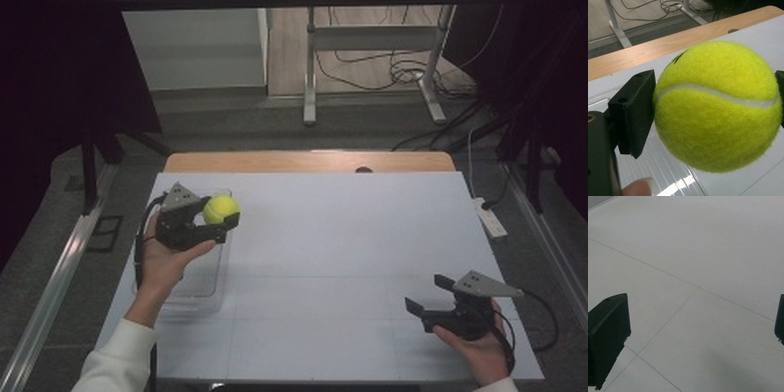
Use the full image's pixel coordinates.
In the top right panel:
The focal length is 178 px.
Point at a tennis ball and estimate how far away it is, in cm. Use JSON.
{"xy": [718, 106], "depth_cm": 7.6}
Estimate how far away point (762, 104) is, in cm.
8.0
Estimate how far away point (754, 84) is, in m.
0.080
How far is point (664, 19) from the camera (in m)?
1.864
